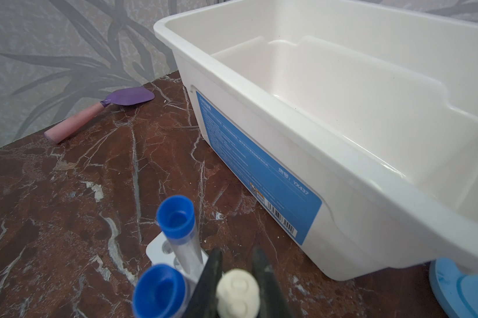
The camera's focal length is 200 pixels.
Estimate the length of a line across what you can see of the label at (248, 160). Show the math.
Actual size ≈ 17.8 cm
Edges: (202, 114), (311, 224)
Size in pixels = √((311 − 202)² + (224 − 114)²) = 155 px
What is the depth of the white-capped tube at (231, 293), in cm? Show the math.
Actual size ≈ 1.5 cm
Edges: (216, 293), (259, 293)
Size in pixels = 259 − 216 = 43 px
Distance = focal length × actual size / size in pixels = 200 × 1.5 / 43 = 7.0 cm
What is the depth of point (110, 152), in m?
0.34
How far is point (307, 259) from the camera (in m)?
0.22
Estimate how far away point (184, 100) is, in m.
0.43
